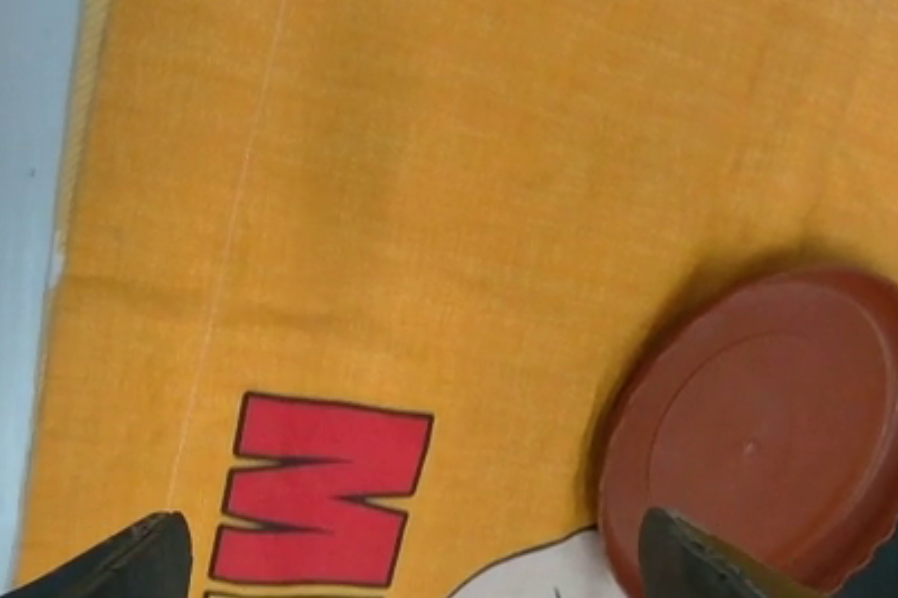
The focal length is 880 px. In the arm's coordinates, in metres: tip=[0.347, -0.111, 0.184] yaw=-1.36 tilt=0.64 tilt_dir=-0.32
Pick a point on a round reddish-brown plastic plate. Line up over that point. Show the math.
Round reddish-brown plastic plate: at (775, 424)
Going straight down, the gripper lands at: (246, 331)
Offset right in the image ≈ 0.230 m
Offset up in the image ≈ -0.062 m
Image right, in the arm's axes = (cos(yaw), sin(yaw)) = (cos(-1.36), sin(-1.36)) = (0.209, -0.978)
Image up, in the arm's axes = (-sin(yaw), cos(yaw)) = (0.978, 0.209)
Move = offset right * image right + offset up * image up = 0.230 * (0.209, -0.978) + (-0.062) * (0.978, 0.209) = (-0.013, -0.238) m
Target = tip + move = (0.347, -0.111) + (-0.013, -0.238) = (0.334, -0.349) m
Distance to move = sqrt((-0.013)^2 + (-0.238)^2) = 0.238 m
Lined up to begin with (within 0.02 m)? 0.238 >= 0.02, so no
